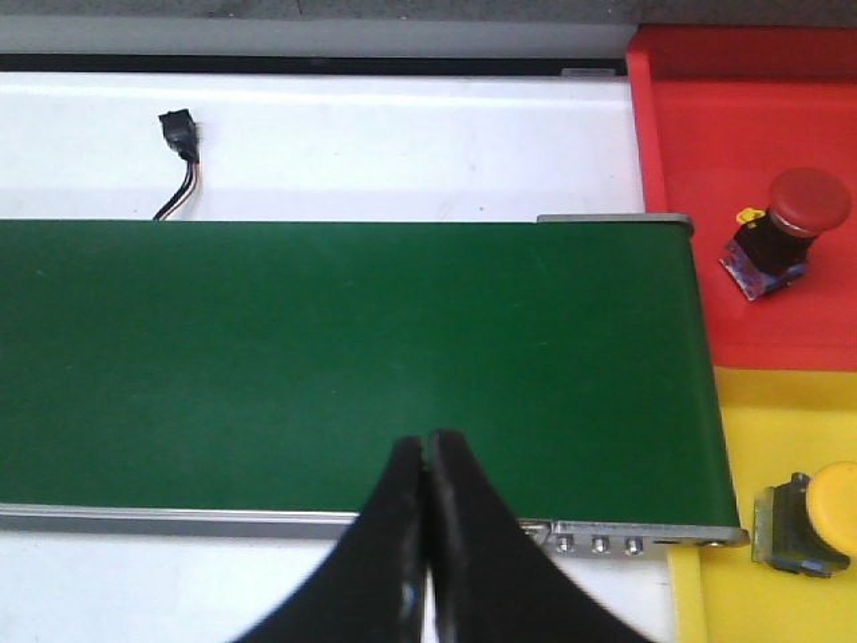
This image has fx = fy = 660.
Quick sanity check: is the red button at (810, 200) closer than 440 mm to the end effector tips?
Yes
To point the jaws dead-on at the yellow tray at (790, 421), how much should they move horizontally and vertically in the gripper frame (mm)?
191 mm right, then 111 mm down
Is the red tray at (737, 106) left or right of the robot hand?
Right
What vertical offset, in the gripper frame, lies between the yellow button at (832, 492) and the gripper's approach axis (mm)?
93 mm down
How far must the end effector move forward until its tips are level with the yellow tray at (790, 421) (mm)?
Approximately 214 mm
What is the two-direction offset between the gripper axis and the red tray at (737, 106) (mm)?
209 mm right, then 39 mm up
